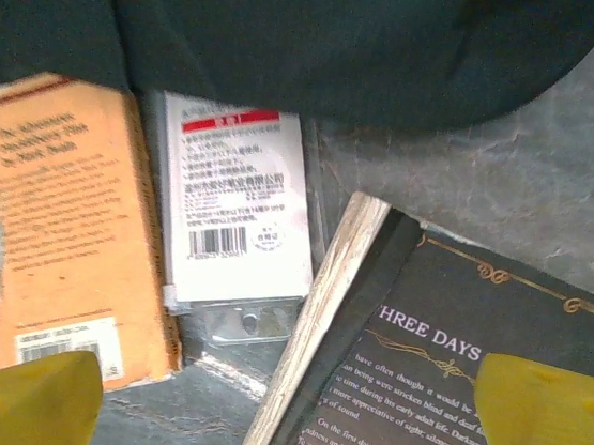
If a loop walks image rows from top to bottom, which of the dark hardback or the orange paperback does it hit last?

the dark hardback

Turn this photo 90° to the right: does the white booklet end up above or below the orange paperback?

below

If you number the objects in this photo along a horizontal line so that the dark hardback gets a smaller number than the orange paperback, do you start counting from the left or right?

right

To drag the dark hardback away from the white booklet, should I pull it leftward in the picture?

no

